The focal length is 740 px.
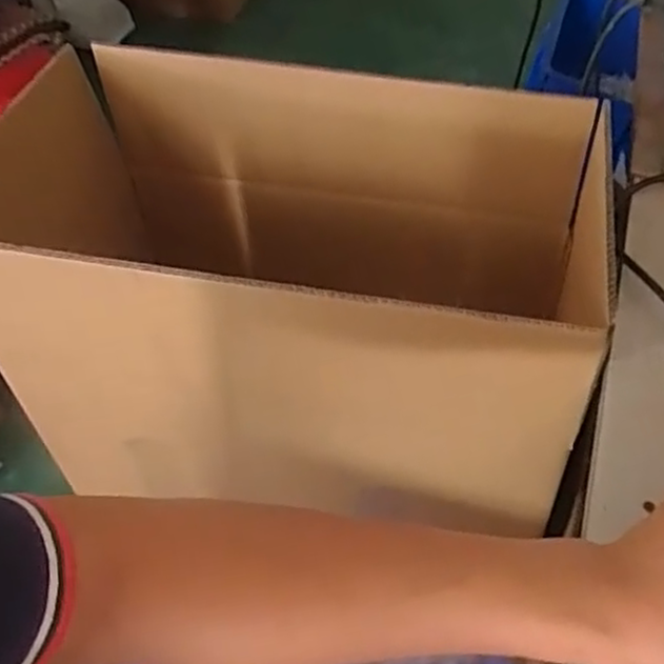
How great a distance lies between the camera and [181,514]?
14.05 inches

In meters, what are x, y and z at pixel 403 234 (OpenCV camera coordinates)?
(0.088, -0.118, 0.883)

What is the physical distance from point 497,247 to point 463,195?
81 mm

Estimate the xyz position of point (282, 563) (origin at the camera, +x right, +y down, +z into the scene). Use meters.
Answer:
(-0.021, 0.103, 0.338)

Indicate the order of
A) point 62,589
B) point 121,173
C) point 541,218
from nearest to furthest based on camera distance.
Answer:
point 62,589, point 541,218, point 121,173

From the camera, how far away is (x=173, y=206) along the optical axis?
0.94 meters

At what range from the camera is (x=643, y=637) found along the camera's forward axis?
1.008 feet

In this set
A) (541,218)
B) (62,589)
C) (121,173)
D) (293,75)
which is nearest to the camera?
(62,589)

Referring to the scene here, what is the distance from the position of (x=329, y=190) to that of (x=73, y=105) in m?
0.30

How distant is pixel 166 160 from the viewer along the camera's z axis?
88.9 cm

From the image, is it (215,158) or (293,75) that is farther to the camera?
(215,158)

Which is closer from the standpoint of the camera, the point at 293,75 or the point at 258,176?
the point at 293,75

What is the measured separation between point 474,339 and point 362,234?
403 millimetres

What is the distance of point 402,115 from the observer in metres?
0.75

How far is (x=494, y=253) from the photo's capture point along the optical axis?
2.841 ft

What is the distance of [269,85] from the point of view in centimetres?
76.0

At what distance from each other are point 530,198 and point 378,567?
0.57 metres

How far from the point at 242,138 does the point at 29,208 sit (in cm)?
30.6

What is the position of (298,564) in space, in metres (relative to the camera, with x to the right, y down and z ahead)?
(-0.014, 0.103, 0.338)

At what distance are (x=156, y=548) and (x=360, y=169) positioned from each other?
1.889 feet

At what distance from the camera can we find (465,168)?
0.79 m

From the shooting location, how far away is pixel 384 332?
21.58 inches

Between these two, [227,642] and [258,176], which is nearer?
[227,642]
